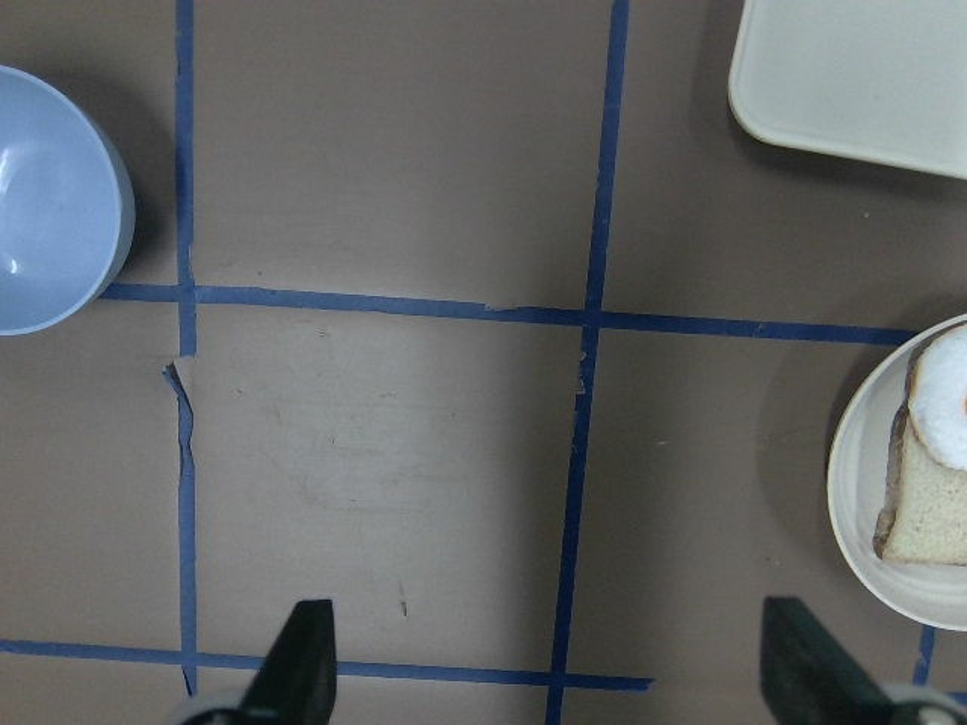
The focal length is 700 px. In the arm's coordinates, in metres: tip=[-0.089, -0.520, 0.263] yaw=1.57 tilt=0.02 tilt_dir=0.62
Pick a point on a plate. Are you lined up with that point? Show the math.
Plate: pixel (928, 592)
Spot straight below the gripper: (505, 402)
Offset right in the picture: about 0.261 m
Offset up in the picture: about -0.126 m
Picture right, in the arm's axes = (cos(yaw), sin(yaw)) = (cos(1.57), sin(1.57)) = (0.001, 1.000)
Picture up, in the arm's axes = (-sin(yaw), cos(yaw)) = (-1.000, 0.001)
Move = offset right * picture right + offset up * picture up = 0.261 * (0.001, 1.000) + (-0.126) * (-1.000, 0.001) = (0.126, 0.261) m
Goal = tip + move = (-0.089, -0.520) + (0.126, 0.261) = (0.037, -0.259) m
Length of the move = sqrt(0.126^2 + 0.261^2) = 0.290 m
Lined up (within 0.02 m)? 0.290 >= 0.02, so no
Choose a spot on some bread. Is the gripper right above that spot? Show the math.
Bread: pixel (922, 521)
Spot straight below the gripper: (505, 402)
Offset right in the picture: about 0.249 m
Offset up in the picture: about -0.076 m
Picture right, in the arm's axes = (cos(yaw), sin(yaw)) = (cos(1.57), sin(1.57)) = (0.001, 1.000)
Picture up, in the arm's axes = (-sin(yaw), cos(yaw)) = (-1.000, 0.001)
Move = offset right * picture right + offset up * picture up = 0.249 * (0.001, 1.000) + (-0.076) * (-1.000, 0.001) = (0.076, 0.249) m
Goal = tip + move = (-0.089, -0.520) + (0.076, 0.249) = (-0.013, -0.271) m
Length of the move = sqrt(0.076^2 + 0.249^2) = 0.260 m
Lined up (within 0.02 m)? 0.260 >= 0.02, so no
